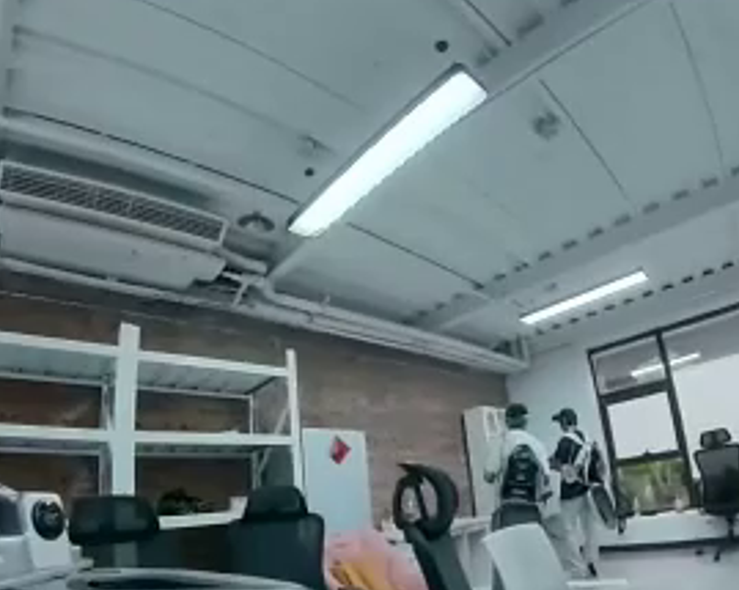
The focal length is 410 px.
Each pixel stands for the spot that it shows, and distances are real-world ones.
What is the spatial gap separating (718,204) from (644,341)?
2020 mm

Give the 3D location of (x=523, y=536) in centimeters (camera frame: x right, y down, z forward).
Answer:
(66.4, 100.0, 148.4)

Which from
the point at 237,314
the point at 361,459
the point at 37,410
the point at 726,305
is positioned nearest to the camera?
the point at 37,410

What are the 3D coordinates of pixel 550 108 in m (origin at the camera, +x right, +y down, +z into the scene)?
(0.885, -0.963, 1.973)

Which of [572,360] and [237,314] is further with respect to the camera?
[572,360]

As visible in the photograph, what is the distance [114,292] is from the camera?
2.419m

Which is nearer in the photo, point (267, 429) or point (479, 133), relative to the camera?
point (479, 133)

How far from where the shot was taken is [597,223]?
2.843 meters

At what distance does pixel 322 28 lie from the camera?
1.565 metres

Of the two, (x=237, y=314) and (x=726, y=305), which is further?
(x=726, y=305)

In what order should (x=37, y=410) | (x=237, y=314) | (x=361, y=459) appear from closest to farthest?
(x=37, y=410) → (x=361, y=459) → (x=237, y=314)

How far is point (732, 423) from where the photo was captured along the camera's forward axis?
118.12 inches

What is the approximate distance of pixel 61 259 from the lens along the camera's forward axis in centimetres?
205.6

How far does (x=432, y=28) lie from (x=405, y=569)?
2.617 metres

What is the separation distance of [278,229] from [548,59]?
1770mm

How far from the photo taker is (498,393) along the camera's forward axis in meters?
4.771

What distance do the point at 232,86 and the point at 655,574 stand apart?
13.594 feet

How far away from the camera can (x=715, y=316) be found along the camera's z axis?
137.39 inches

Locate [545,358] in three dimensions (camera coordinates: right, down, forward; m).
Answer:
(2.047, 0.679, 4.554)

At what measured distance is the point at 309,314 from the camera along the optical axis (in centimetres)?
300.8

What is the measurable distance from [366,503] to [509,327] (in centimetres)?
270.1

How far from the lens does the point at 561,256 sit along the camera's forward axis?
3127 mm

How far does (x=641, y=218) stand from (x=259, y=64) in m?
2.647
